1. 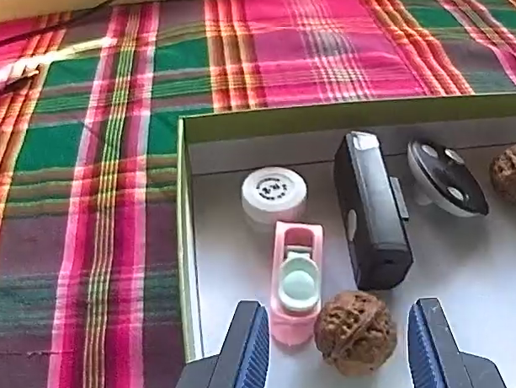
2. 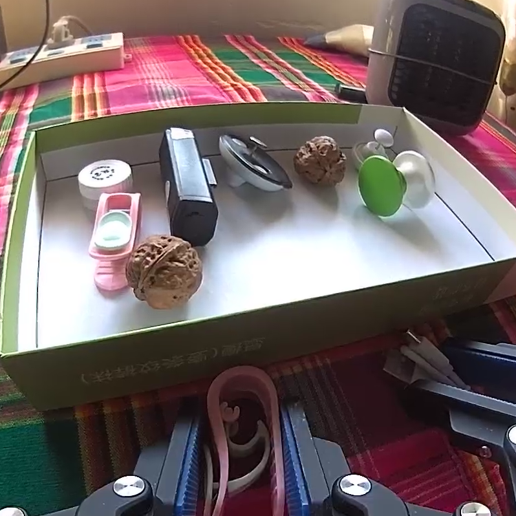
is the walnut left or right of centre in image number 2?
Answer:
left
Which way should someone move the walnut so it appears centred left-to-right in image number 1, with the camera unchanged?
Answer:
left
